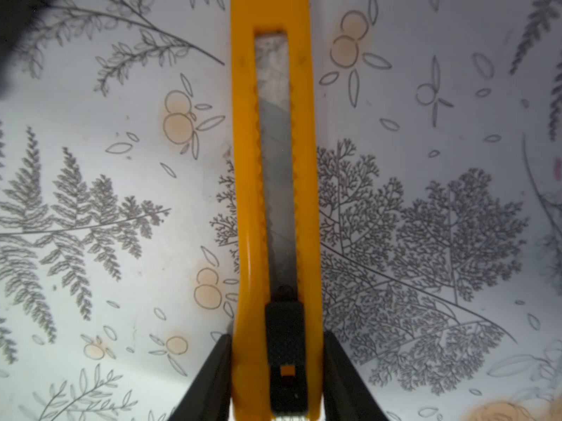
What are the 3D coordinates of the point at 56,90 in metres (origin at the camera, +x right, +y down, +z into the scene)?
(-0.075, -0.037, 0.076)

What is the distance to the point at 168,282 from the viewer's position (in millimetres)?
90

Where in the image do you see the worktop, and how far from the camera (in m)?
[79,255], 0.086 m

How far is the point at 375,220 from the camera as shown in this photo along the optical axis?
90 mm

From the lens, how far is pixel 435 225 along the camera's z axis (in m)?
0.092

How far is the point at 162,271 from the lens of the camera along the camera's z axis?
89 millimetres

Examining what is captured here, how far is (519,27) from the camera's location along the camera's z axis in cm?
8.2

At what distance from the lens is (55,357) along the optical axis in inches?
3.63

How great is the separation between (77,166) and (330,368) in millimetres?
107

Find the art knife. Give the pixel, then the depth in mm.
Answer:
(243,204), 79 mm

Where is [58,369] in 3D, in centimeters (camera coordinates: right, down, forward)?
(-9.1, 6.1, 9.3)

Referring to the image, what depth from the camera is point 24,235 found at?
3.29 inches

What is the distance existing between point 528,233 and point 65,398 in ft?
0.648

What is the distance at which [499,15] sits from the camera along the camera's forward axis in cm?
8.1

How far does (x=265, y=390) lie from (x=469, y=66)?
0.126 meters

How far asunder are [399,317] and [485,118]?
0.076 meters
